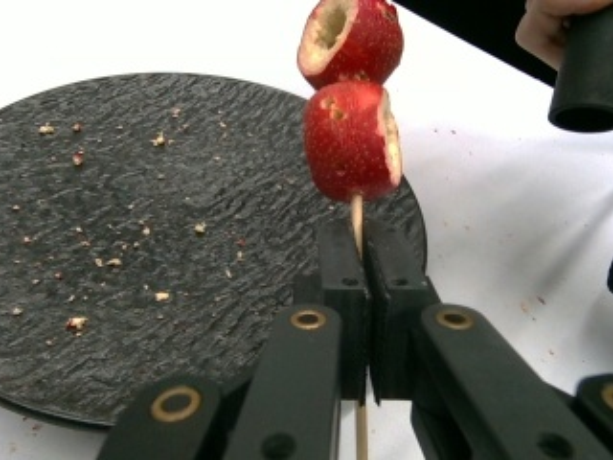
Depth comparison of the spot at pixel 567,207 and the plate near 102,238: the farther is the spot at pixel 567,207.
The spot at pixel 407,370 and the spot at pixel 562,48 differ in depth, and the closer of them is the spot at pixel 407,370.
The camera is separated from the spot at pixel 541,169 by 0.295 m.
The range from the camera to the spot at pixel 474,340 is 0.065 m.
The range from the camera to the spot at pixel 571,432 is 0.047 m.
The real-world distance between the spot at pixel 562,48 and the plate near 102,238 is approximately 0.193 m.
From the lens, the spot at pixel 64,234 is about 0.167 m away.
